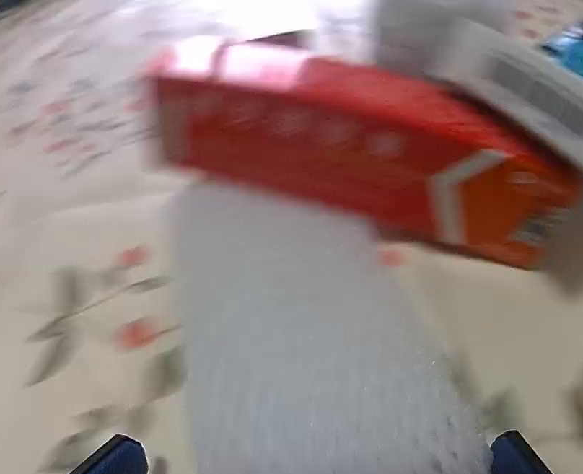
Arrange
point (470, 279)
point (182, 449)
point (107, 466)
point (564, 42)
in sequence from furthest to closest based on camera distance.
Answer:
point (564, 42)
point (470, 279)
point (182, 449)
point (107, 466)

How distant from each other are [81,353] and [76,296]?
0.026 metres

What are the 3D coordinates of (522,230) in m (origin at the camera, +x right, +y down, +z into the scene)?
(0.073, -0.005, 0.129)

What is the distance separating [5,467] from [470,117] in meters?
0.183

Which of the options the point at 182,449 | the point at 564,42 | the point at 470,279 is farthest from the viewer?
the point at 564,42

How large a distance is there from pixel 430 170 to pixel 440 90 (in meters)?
0.028

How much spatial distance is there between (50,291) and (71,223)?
3.7 centimetres

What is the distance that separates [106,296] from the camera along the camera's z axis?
0.492ft

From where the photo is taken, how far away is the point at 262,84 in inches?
5.18

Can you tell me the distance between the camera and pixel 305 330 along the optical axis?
0.422 ft

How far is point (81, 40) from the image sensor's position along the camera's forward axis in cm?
36.0

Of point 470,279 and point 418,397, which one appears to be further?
point 470,279

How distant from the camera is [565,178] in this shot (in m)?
0.113

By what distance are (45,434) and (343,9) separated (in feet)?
1.058

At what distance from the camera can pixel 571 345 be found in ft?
0.386

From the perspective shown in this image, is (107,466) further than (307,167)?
No

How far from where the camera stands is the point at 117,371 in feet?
0.423

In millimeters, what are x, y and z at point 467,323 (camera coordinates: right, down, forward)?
(54, 25, 128)

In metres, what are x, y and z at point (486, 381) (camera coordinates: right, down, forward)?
(0.056, 0.040, 0.114)

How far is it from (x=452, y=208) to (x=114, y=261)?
0.123 m

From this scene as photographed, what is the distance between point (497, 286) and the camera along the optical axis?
13.6 cm

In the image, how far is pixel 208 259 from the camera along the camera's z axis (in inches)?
6.04

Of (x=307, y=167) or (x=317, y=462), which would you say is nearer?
(x=317, y=462)
